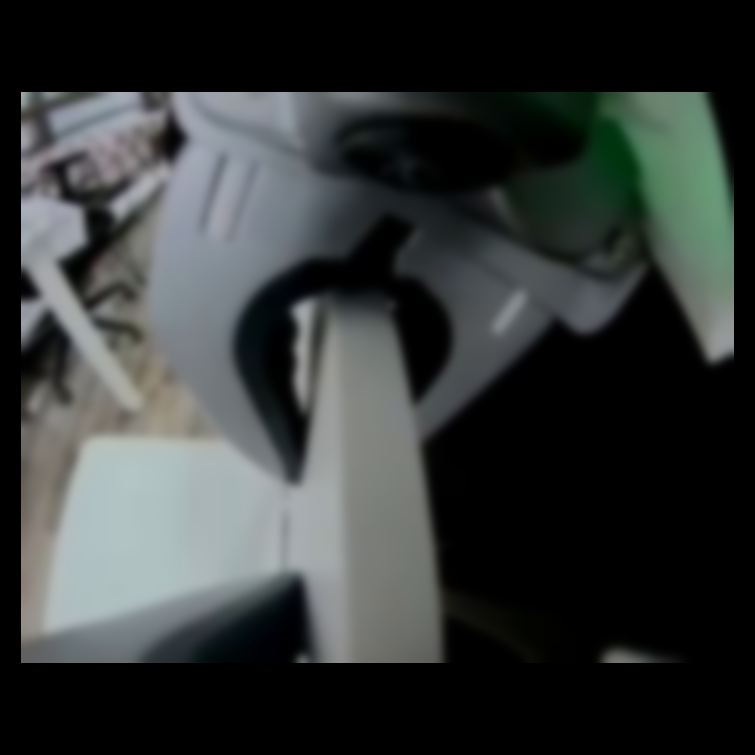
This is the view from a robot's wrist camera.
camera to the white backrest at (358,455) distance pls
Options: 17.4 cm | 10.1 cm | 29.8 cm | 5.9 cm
5.9 cm
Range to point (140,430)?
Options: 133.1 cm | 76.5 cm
76.5 cm
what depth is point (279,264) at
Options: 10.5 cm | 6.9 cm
6.9 cm
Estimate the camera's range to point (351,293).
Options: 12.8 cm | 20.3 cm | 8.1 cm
8.1 cm
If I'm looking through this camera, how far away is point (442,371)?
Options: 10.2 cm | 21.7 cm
10.2 cm
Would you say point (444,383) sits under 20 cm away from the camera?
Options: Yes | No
Yes
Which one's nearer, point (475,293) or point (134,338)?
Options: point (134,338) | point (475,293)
point (475,293)
